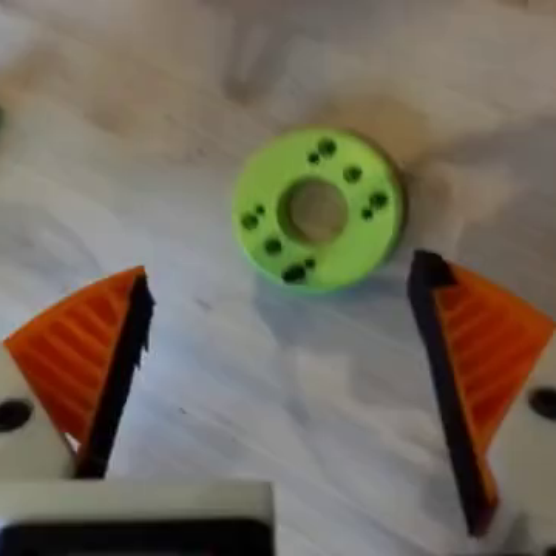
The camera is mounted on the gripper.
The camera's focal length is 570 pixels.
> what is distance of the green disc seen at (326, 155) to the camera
0.298 m
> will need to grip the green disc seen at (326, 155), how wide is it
0.091 m
